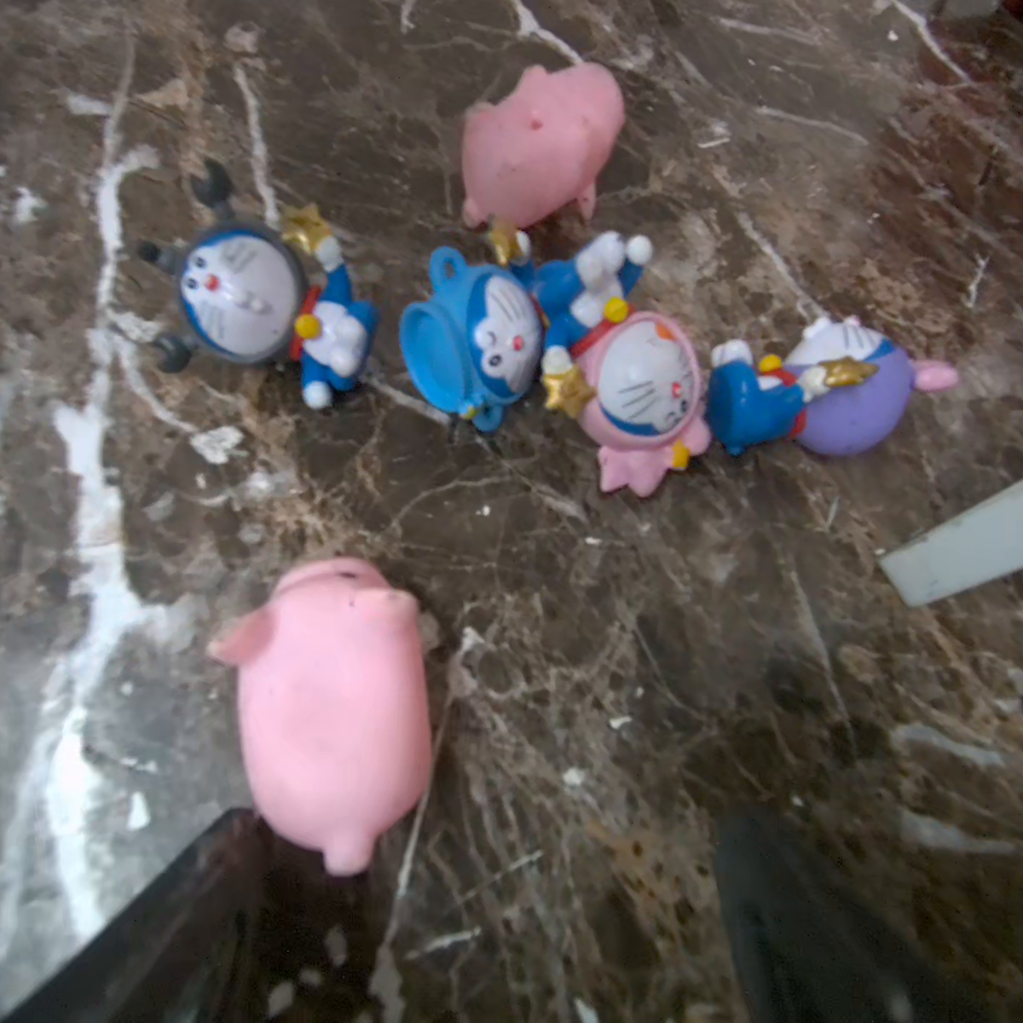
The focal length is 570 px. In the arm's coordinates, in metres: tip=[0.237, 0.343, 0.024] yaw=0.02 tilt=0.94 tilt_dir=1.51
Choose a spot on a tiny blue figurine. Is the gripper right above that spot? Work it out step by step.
Tiny blue figurine: at (251, 303)
Spot straight below the gripper: (491, 831)
Offset right in the image ~ -0.055 m
Offset up in the image ~ 0.091 m
Image right, in the arm's axes = (cos(yaw), sin(yaw)) = (cos(0.02), sin(0.02)) = (1.000, 0.020)
Image up, in the arm's axes = (-sin(yaw), cos(yaw)) = (-0.020, 1.000)
Move = offset right * image right + offset up * image up = -0.055 * (1.000, 0.020) + 0.091 * (-0.020, 1.000) = (-0.057, 0.090) m
New position = tip + move = (0.237, 0.343) + (-0.057, 0.090) = (0.180, 0.433) m
Length of the move = sqrt((-0.057)**2 + 0.090**2) = 0.107 m
Lined up (within 0.02 m)? 0.107 >= 0.02, so no
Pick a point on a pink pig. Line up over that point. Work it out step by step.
Pink pig: at (324, 655)
Spot straight below the gripper: (491, 831)
Offset right in the image ~ -0.031 m
Offset up in the image ~ 0.024 m
Image right, in the arm's axes = (cos(yaw), sin(yaw)) = (cos(0.02), sin(0.02)) = (1.000, 0.020)
Image up, in the arm's axes = (-sin(yaw), cos(yaw)) = (-0.020, 1.000)
Move = offset right * image right + offset up * image up = -0.031 * (1.000, 0.020) + 0.024 * (-0.020, 1.000) = (-0.031, 0.023) m
New position = tip + move = (0.237, 0.343) + (-0.031, 0.023) = (0.206, 0.366) m
Length of the move = sqrt((-0.031)**2 + 0.023**2) = 0.039 m
Lined up before the move (within 0.02 m)? 0.039 >= 0.02, so no
